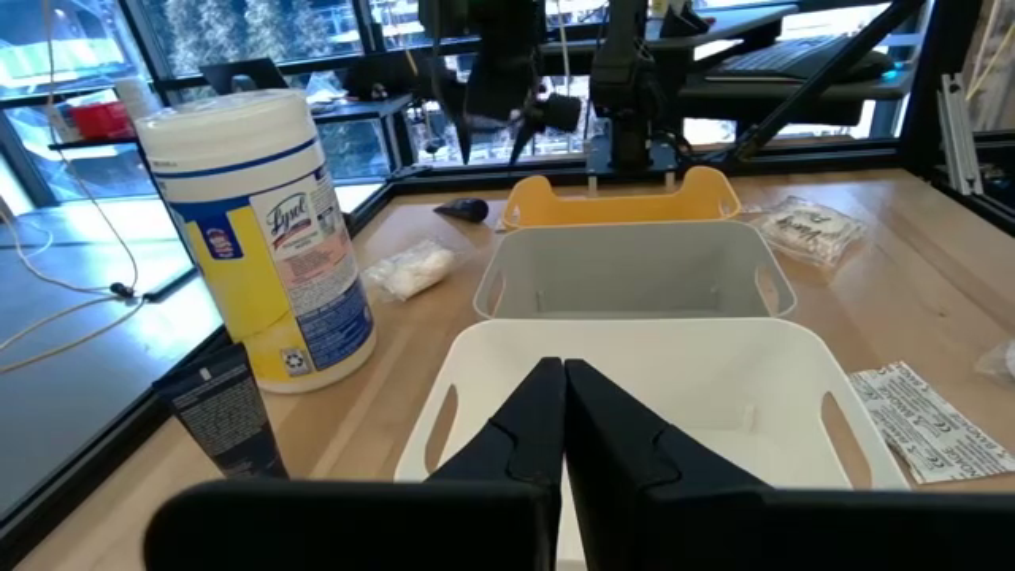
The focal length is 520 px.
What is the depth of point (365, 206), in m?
0.730
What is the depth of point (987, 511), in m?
0.035
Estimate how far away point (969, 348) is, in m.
0.358
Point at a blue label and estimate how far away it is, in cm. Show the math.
Location: (337, 325)
Endpoints: (308, 345), (367, 309)
Size in the image = sqrt((367 - 308)**2 + (345 - 309)**2) = 69 px
Physical size ~ 5.7 cm
Depth = focal length * physical size / size in the image = 520 * 5.7 / 69 = 43.0 cm
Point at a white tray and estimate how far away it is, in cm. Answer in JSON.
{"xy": [735, 378], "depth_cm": 28.9}
